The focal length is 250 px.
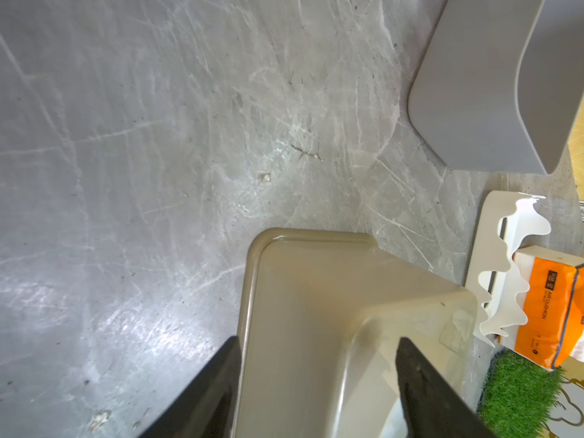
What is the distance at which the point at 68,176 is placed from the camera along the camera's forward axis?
0.13m

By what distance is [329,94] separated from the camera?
0.18 m

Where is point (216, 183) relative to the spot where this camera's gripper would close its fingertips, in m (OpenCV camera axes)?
(-0.055, -0.069, 0.060)

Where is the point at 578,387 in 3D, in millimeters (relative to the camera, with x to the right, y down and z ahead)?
(709, 391, 546)

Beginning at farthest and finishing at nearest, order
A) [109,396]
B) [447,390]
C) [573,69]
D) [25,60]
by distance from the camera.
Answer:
[573,69] > [109,396] > [25,60] > [447,390]

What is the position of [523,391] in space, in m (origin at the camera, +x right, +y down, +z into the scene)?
(0.453, 0.315, 0.443)

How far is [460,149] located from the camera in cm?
20.2

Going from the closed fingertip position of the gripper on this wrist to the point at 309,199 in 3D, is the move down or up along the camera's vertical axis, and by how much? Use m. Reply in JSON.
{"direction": "up", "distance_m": 0.062}

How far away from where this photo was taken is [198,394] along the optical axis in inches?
2.79

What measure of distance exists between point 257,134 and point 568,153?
65.3 cm

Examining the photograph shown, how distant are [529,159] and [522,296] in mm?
305

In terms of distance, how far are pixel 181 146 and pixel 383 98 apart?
0.539 feet

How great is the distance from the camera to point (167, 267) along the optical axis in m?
0.15

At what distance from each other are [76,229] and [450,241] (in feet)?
1.12

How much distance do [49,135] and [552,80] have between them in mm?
393

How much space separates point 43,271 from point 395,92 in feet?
0.85

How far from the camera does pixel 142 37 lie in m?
0.13

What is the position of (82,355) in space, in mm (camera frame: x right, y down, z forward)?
(-110, 68, 143)

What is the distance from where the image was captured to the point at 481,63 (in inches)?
6.27

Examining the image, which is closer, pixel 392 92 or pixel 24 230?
pixel 24 230

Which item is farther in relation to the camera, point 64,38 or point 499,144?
point 499,144

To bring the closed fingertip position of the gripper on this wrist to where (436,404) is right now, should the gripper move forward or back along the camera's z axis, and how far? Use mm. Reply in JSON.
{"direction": "back", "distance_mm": 34}

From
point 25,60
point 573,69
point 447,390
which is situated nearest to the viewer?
point 447,390

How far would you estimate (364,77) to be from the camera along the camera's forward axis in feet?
0.62

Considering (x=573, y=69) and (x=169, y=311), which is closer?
(x=169, y=311)

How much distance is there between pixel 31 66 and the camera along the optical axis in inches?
4.55

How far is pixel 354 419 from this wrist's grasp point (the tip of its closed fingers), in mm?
43
